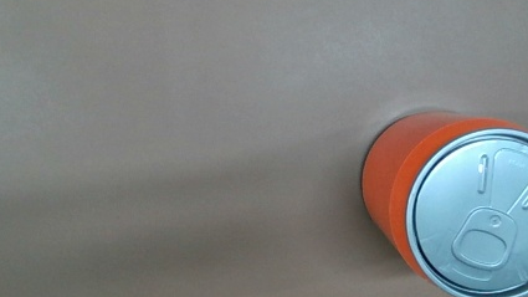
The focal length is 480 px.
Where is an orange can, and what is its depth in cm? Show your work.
Pixel: (472, 196)
Edges: (426, 278), (516, 124)
Span in the image = √((516 − 426)² + (278 − 124)²) = 178 px
True span ≈ 16.5 cm
Depth = focal length × true span / span in the image = 480 × 16.5 / 178 = 44.5 cm
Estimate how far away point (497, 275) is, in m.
0.449
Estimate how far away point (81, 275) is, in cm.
66.9
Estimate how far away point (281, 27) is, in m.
0.635
